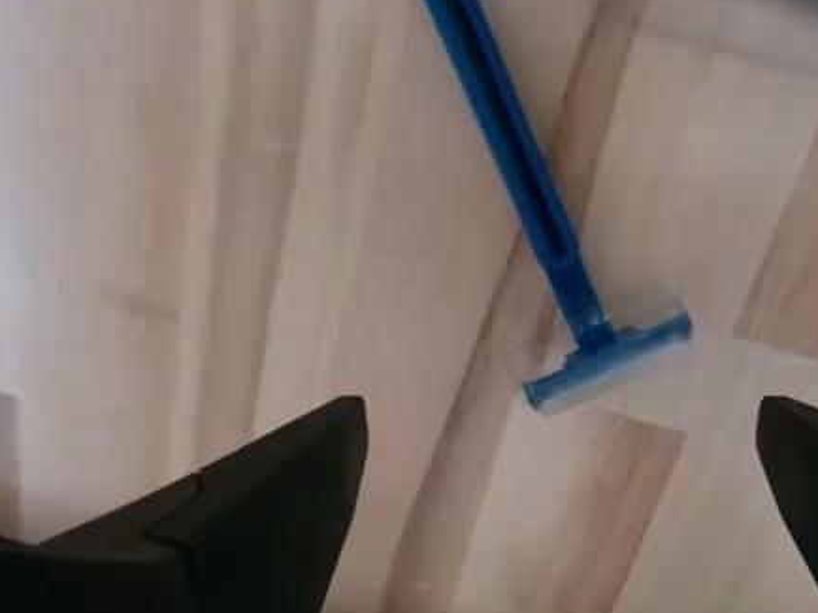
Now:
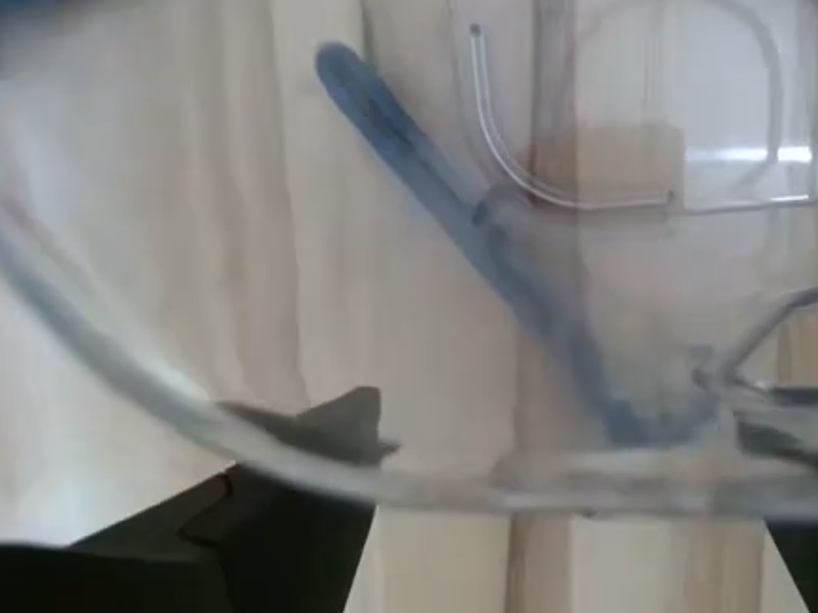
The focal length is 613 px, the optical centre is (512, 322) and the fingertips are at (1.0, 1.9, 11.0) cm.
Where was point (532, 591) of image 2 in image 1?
[457, 462]
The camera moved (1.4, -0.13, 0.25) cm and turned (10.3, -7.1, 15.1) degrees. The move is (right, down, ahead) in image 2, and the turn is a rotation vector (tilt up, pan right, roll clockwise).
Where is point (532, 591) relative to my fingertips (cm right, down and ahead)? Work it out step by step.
In image 1: (457, 462)
Lens distortion: small
Without the rotation = (457, 462) rotated by (-10.3, 7.1, -15.1) degrees = (587, 583)
Parallax in x = 587 - 532 = 55 px
Pixels from centre = 587 - 512 = 75 px
Depth = (focal length · move right - pixels from centre · move ahead) / parallax = (613 · 1.4 - 75 · 0.25) / 55 = (858.2 - 18.75) / 55 = 839.45 / 55 = 15.3 cm
Right of the camera = (x - centre x) · depth / focal length = (532 - 512) · 15.3 / 613 = 0.5 cm
Down from the camera = (y - centre y) · depth / focal length = (591 - 322) · 15.3 / 613 = 6.7 cm
From the fingertips = (right, down, depth) - fingertips = (0.5, 6.7, 15.3) - (1.0, 1.9, 11.0) = (-0.5, 4.8, 4.3) cm
Between the fingers? no
